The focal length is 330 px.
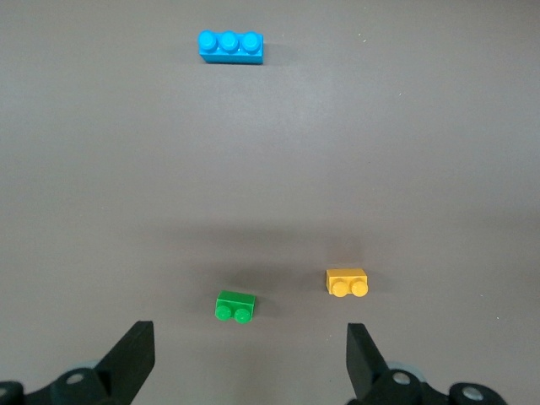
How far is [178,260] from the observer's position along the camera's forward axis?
0.573 m

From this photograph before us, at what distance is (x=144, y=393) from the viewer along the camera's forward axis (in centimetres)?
61.6

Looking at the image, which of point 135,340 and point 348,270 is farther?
point 348,270

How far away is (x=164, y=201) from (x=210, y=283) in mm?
166

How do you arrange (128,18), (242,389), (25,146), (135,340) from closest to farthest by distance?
(135,340) → (128,18) → (25,146) → (242,389)

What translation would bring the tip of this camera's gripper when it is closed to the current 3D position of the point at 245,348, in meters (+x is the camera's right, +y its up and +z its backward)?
(-0.039, -0.200, -0.434)

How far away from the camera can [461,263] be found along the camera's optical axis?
1.860ft

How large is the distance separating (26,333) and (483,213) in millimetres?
846

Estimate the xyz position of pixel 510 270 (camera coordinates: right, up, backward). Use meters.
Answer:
(0.417, -0.113, -0.567)

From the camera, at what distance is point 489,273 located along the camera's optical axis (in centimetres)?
56.9

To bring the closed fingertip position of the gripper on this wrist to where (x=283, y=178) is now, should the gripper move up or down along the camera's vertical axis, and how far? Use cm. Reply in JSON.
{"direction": "up", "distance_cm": 10.9}

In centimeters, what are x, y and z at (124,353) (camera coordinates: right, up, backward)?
(-5.5, -5.5, -12.0)

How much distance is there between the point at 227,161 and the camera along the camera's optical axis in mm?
545

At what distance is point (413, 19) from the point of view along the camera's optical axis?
1.662 feet

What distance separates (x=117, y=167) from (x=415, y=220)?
1.684ft

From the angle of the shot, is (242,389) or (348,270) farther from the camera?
(242,389)

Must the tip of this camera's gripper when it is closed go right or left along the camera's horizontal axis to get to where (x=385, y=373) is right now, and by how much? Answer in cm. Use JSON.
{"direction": "right", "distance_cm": 4.8}

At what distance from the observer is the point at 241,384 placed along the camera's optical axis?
2.001 ft

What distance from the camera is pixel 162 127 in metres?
0.538

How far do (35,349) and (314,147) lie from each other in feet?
2.065

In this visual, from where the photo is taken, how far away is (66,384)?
101mm

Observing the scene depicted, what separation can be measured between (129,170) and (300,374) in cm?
47.7

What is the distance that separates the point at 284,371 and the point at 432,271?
32.4 cm

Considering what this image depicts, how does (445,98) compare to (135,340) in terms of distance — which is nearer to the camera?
(135,340)

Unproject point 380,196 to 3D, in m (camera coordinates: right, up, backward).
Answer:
(0.183, 0.017, -0.551)

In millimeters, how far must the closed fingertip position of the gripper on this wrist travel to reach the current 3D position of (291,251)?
406

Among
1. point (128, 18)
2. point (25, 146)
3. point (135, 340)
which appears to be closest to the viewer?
point (135, 340)
